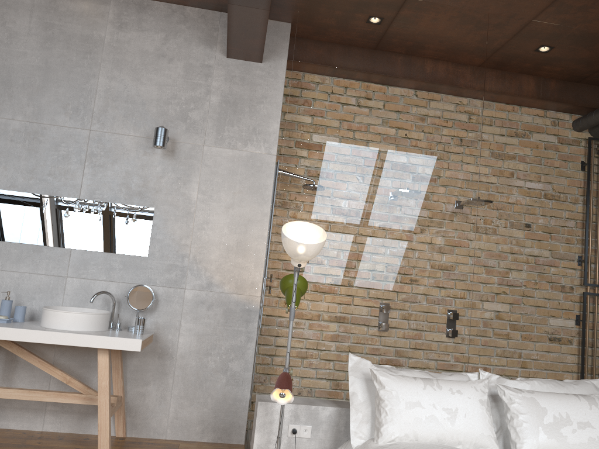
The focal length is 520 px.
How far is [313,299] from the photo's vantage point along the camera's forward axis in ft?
11.3

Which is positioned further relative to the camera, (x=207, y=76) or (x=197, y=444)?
(x=207, y=76)

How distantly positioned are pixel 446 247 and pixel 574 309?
1.03m

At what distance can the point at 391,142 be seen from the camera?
11.9 feet

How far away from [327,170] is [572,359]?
85.3 inches

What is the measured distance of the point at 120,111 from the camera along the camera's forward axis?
4.03m

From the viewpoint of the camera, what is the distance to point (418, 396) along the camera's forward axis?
2.88 meters

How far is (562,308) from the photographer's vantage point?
367 centimetres

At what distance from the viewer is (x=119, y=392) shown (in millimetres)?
3747

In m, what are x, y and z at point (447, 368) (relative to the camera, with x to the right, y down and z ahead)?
(1.00, 0.97, 3.50)

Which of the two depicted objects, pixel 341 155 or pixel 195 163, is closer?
pixel 341 155

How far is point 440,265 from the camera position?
141 inches

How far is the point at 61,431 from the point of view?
3.72 metres

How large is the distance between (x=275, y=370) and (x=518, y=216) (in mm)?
2015

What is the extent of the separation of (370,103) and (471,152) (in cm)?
81

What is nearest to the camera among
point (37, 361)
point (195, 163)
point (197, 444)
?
point (37, 361)

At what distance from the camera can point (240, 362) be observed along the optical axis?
12.9 feet

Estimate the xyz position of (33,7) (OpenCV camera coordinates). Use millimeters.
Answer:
(-2071, -1685, 4032)

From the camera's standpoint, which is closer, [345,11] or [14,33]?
[345,11]

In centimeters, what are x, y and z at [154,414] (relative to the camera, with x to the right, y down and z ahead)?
(-107, 140, 382)

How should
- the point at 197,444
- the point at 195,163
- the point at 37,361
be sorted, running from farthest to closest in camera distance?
the point at 195,163 → the point at 197,444 → the point at 37,361

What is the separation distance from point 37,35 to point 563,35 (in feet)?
13.2

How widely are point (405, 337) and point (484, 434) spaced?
812 mm
